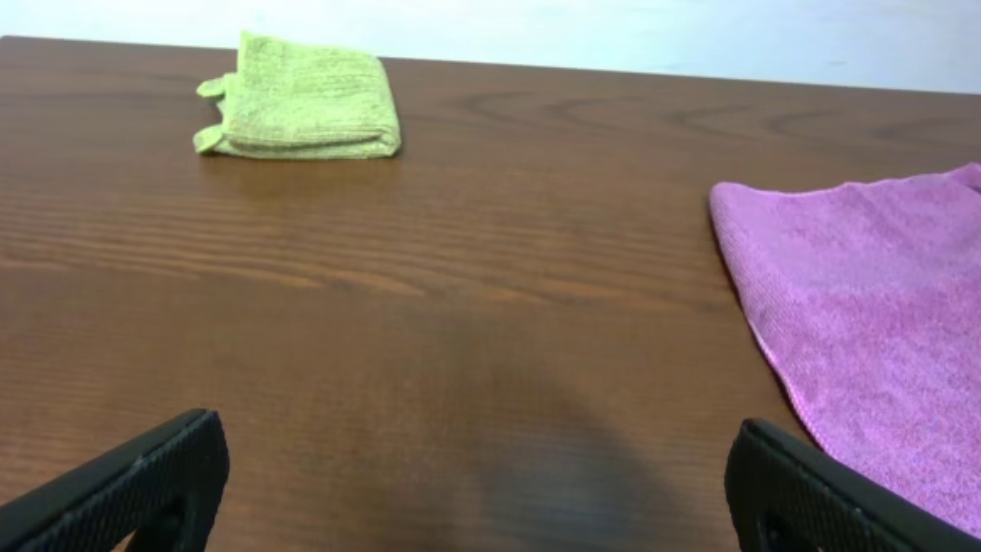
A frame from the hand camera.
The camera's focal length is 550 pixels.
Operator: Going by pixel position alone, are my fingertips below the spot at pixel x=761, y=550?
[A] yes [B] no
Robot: B
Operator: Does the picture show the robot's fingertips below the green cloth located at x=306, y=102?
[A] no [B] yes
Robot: B
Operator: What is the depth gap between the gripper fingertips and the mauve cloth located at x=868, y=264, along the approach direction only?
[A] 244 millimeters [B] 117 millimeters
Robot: A
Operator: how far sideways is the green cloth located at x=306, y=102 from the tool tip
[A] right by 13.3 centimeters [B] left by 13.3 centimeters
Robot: B
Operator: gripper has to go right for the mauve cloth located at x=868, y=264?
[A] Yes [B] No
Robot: A
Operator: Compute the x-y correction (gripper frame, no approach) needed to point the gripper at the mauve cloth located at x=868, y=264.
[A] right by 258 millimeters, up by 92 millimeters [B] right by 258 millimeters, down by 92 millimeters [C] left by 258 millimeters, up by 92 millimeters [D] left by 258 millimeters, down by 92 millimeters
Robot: B
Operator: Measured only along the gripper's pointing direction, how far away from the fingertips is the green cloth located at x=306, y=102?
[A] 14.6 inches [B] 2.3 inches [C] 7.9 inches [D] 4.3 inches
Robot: A
